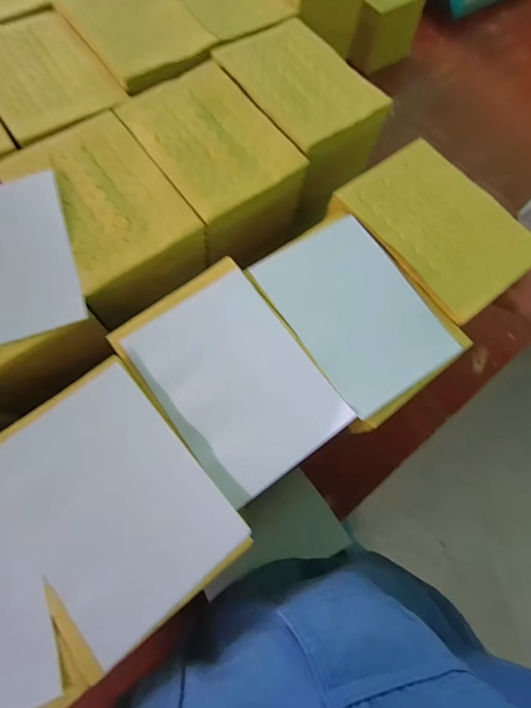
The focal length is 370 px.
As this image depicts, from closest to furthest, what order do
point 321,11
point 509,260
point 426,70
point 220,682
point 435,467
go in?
point 220,682, point 509,260, point 321,11, point 426,70, point 435,467

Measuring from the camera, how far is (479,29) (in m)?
0.78

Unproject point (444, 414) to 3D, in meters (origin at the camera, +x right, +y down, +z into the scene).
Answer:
(0.237, 0.080, 0.490)

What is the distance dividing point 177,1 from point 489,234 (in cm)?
42.9

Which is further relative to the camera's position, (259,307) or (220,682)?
(259,307)

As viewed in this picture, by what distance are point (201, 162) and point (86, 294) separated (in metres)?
0.16

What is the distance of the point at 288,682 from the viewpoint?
0.563 feet

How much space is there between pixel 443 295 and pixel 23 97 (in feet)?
1.45

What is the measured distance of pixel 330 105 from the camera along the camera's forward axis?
0.38m

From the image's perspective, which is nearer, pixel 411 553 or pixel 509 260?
pixel 509 260

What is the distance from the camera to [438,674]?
0.17m

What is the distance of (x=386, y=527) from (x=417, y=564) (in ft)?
0.48

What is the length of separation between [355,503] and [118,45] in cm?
57.5

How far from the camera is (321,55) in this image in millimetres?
403

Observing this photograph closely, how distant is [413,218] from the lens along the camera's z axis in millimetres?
335

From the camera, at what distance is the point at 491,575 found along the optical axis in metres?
1.12

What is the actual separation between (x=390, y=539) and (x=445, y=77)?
1.37 metres

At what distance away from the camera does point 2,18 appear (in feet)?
1.40

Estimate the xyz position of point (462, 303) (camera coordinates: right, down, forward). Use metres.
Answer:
(0.164, -0.042, 0.308)

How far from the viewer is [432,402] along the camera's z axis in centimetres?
48.3

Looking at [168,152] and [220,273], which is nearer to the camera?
[220,273]

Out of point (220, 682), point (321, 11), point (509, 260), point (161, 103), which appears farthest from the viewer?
point (321, 11)

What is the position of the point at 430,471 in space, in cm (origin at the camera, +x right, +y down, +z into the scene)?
(56.0, 39.7, 125.9)
